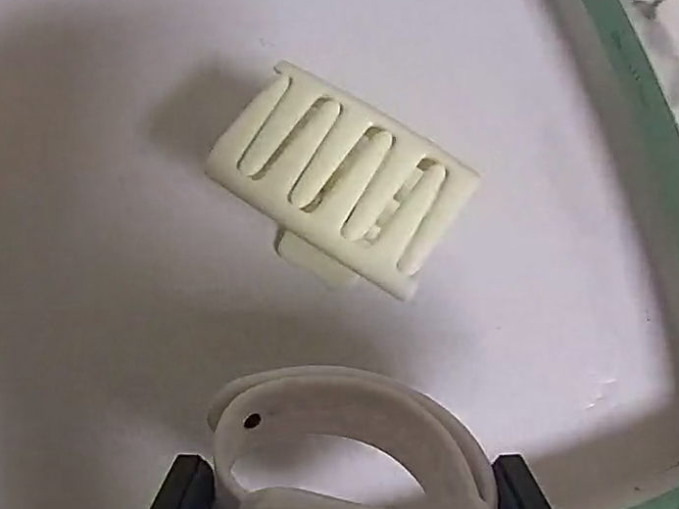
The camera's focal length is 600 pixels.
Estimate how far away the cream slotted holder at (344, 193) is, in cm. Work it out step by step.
Real size ≈ 4.9 cm
Opposite edges: (231, 123), (435, 246)
Size in the image = √((435 - 231)² + (246 - 123)²) = 238 px
Distance = focal length · real size / size in the image = 600 · 4.9 / 238 = 12.4 cm
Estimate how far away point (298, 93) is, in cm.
11.9
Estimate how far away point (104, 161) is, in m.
0.166
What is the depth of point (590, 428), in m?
0.157
